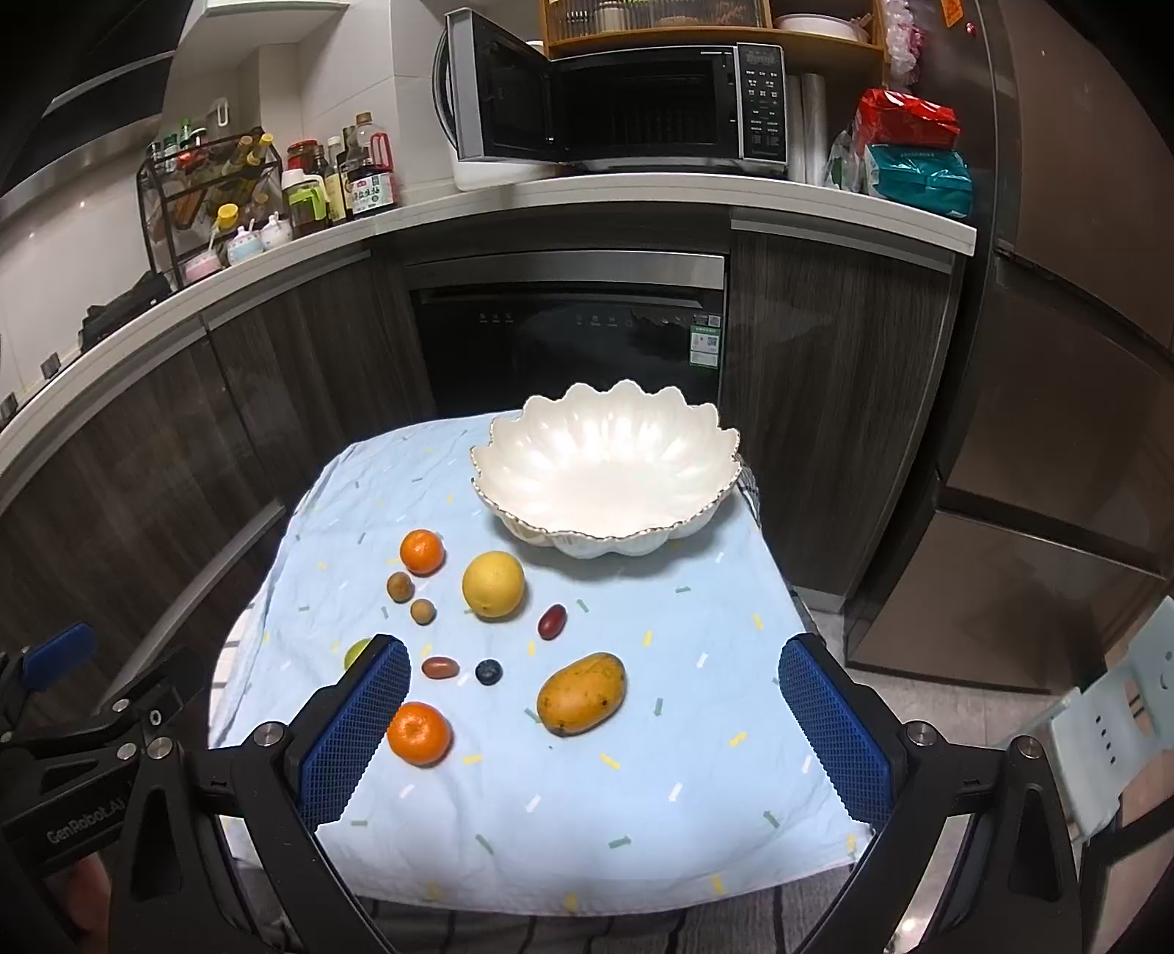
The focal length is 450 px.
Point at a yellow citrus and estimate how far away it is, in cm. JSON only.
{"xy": [494, 585], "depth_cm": 36.2}
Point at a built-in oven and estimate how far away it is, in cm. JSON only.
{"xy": [572, 331], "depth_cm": 69.4}
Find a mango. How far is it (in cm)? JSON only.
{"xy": [582, 694], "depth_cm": 29.2}
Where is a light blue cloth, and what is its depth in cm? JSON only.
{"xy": [587, 793], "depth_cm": 26.2}
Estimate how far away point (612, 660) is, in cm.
32.3
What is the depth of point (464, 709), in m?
0.317
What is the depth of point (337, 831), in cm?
22.8
